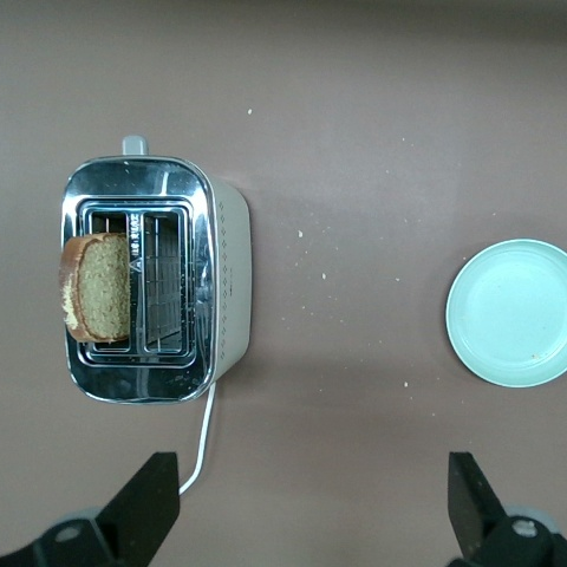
Q: For the slice at (95, 268), what's the left/right correction for the gripper? Use inches. Format: JSON Use signs: + is left.
A: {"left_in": 8.7}
Q: For the toaster at (183, 221), what's the left/right correction for the gripper? Use inches. Format: JSON Positive means left.
A: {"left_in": 5.7}
Q: What forward distance along the tool axis separates the fingertips from the toaster at (183, 221)? Use inches. Format: JSON
A: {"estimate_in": 11.4}
Q: How far in front of the tool tip does the slice at (95, 268) sit along the gripper's axis, ignoring sideways offset? Use inches. Format: JSON
A: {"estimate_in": 10.4}
Q: In the wrist cam, what up/down offset separates the end effector's pointing axis from the toaster at (183, 221)? Use inches. Format: JSON Positive means down.
A: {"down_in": -4.0}
